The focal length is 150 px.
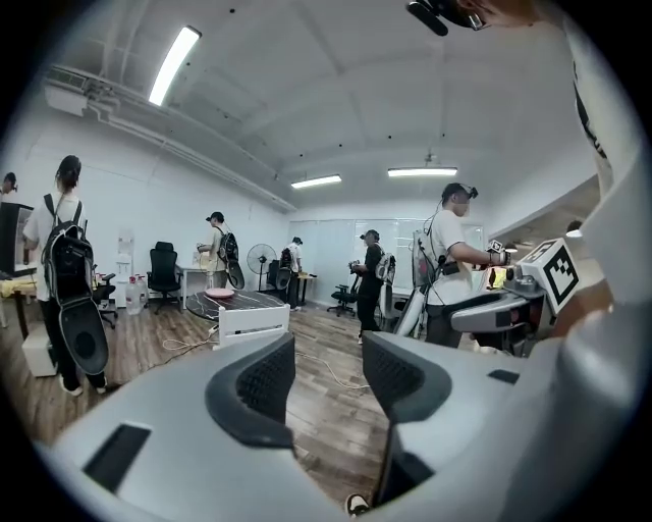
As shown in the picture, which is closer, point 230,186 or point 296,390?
point 296,390

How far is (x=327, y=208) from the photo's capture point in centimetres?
421.6

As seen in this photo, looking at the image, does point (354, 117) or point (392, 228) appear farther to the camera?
point (392, 228)

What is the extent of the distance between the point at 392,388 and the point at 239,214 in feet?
14.063

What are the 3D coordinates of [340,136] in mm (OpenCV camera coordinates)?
(269, -2535, 2655)

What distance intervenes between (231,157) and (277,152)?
113.2 centimetres

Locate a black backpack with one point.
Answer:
[69, 295]

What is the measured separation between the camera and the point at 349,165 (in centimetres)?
349.0

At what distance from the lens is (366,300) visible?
6.434 feet

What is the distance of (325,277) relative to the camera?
160.87 inches

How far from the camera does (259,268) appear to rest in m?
3.766

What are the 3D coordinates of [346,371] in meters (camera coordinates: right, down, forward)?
(0.202, 1.185, 1.401)

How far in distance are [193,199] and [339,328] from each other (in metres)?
3.849

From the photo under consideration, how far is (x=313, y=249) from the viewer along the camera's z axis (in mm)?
4312

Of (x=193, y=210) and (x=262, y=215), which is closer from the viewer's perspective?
(x=193, y=210)

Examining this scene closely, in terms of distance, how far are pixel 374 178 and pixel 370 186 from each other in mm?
227

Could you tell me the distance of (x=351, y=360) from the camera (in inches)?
63.62

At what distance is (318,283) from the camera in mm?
4158
